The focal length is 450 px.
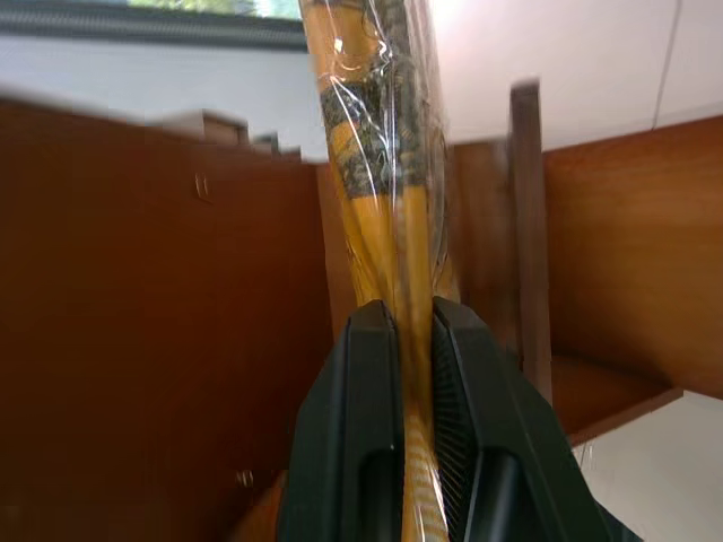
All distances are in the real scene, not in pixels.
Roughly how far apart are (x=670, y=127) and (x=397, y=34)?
0.748 feet

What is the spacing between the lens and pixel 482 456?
0.061 meters

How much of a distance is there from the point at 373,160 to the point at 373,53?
0.077 ft

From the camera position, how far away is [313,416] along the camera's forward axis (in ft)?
0.215

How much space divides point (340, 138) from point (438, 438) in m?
0.064

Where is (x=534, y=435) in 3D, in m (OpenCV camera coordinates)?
(0.024, 0.023, 0.062)

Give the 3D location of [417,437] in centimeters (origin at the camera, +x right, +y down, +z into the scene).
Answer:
(1.1, 3.2, 8.6)

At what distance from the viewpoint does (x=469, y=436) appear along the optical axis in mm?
63

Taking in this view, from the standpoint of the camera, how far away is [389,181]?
0.091 metres

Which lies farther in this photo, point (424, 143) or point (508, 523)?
point (424, 143)

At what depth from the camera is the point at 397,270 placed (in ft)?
0.291

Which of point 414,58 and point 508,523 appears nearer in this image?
point 508,523

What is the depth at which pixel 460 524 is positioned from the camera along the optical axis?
6.9cm

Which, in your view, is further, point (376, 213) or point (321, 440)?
point (376, 213)

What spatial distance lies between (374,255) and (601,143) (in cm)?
25.7

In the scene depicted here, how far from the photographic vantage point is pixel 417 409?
0.086 meters

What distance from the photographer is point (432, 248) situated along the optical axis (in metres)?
0.092

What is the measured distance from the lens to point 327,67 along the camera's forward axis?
97mm

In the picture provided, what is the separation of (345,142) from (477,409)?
2.37 inches

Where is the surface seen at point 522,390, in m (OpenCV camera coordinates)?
(0.025, 0.018, 0.068)
